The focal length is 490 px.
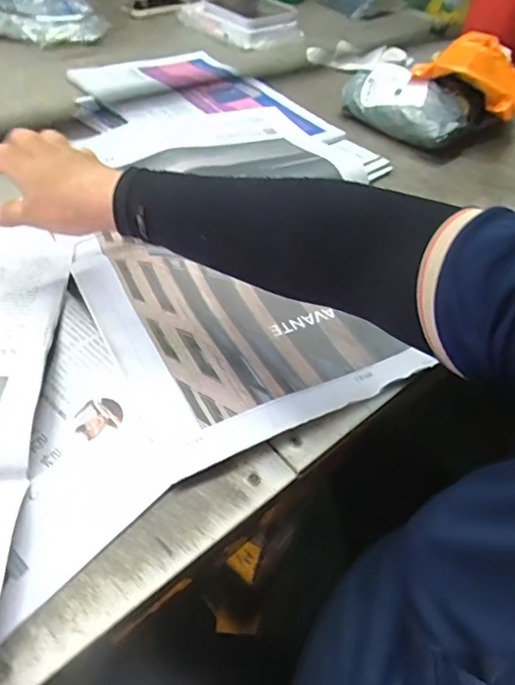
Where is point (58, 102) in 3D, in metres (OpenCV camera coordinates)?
(-0.306, -0.369, 0.757)

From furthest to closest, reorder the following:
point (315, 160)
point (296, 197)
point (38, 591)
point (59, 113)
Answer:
1. point (59, 113)
2. point (315, 160)
3. point (296, 197)
4. point (38, 591)

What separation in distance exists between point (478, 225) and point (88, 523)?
318mm

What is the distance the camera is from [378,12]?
1218mm

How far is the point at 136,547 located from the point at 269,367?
182 millimetres

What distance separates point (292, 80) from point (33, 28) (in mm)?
472

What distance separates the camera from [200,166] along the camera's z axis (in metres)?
0.639

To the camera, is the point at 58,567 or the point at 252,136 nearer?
the point at 58,567

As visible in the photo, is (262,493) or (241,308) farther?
(241,308)

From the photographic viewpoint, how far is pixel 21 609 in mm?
301

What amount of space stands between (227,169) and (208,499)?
0.431 m

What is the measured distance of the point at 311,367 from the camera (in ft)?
1.478

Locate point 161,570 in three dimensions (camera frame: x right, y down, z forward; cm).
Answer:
(-6.4, 15.2, 32.5)

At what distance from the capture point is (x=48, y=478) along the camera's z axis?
0.358 meters

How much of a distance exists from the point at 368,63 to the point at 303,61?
15.1cm

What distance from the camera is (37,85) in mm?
794

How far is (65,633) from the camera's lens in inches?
11.64

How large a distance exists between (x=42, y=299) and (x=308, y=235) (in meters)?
0.253

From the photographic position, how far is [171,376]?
1.368 feet

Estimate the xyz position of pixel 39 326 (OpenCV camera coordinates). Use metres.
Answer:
(-0.188, -0.014, 0.424)

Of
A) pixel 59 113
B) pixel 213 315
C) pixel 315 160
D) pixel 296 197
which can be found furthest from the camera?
pixel 59 113

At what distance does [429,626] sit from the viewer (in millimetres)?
249

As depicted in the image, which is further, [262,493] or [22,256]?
[22,256]
